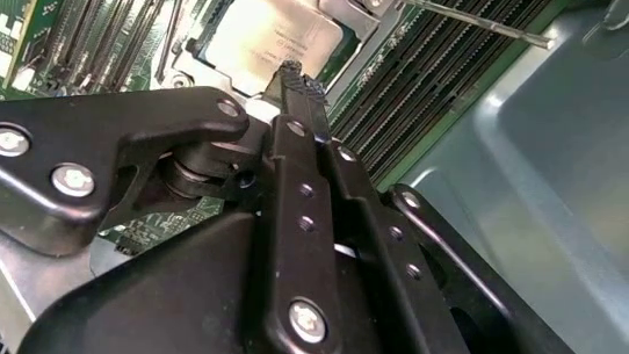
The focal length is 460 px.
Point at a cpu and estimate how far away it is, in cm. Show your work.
Pixel: (275, 33)
Endpoints: (239, 89), (299, 3)
Span in the image = sqrt((299 - 239)**2 + (89 - 3)**2) = 105 px
Real span ~ 4.2 cm
Depth = focal length * real span / span in the image = 460 * 4.2 / 105 = 18.4 cm
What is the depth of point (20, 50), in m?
0.154
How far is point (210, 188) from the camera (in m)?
0.111
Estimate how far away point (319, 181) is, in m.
0.100
